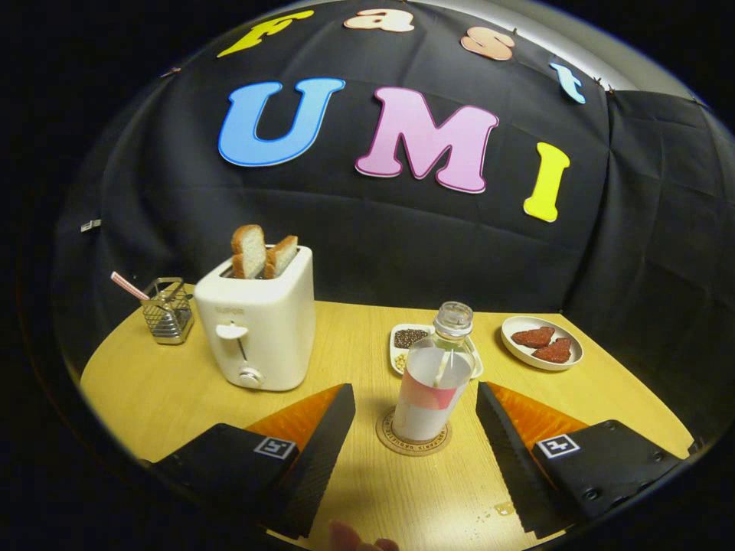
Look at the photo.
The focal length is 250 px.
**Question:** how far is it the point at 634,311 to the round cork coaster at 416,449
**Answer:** 1.027 m

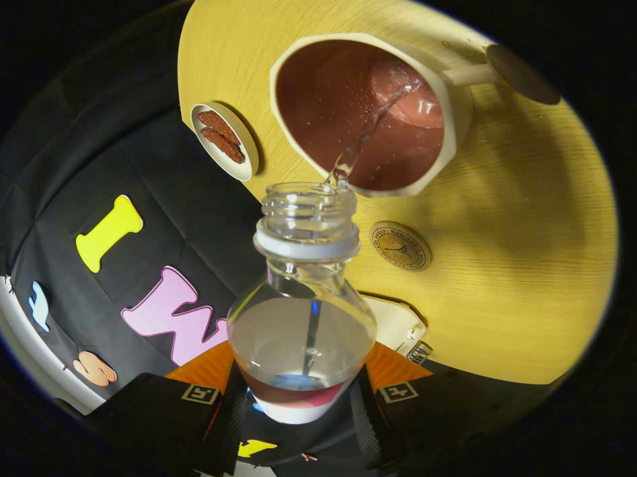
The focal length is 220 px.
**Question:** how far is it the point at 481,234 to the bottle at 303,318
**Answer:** 0.199 m

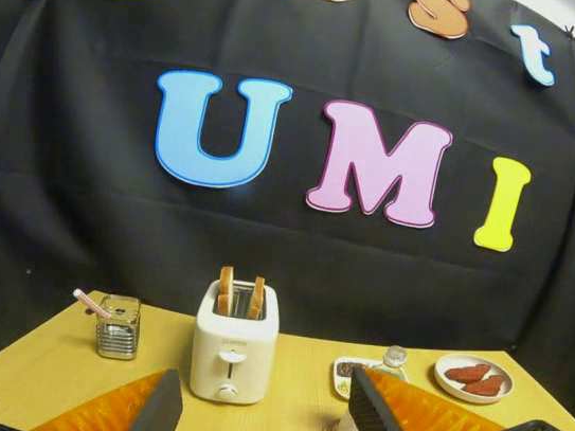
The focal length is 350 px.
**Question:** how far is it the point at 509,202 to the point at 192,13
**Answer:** 1.123 m

